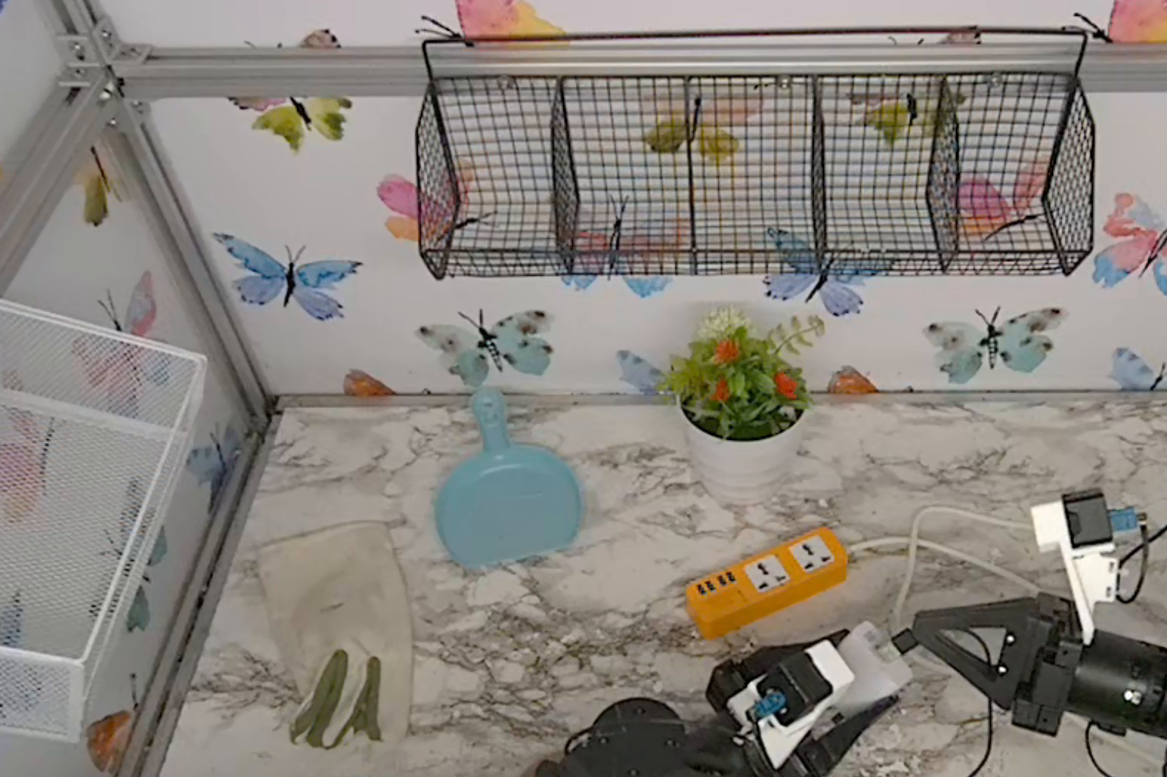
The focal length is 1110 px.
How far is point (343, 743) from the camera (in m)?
0.96
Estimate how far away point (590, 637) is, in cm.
104.2
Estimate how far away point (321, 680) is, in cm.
97.0
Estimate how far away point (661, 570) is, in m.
1.09
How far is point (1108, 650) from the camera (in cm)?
68.9
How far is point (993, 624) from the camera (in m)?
0.71
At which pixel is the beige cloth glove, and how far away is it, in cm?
(331, 590), 106.4 cm
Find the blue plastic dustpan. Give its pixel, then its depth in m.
(501, 504), 1.131 m
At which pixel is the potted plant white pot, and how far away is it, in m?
(737, 471), 1.103 m
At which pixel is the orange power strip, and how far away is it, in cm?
(814, 562), 105.8 cm
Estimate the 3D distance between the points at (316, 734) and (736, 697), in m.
0.44
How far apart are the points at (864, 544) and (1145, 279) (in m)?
0.41
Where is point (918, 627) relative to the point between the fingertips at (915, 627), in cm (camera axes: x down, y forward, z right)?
0.0, -0.4, 0.1
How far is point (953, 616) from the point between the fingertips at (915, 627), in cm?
2.8
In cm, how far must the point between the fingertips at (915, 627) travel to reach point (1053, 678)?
10.1
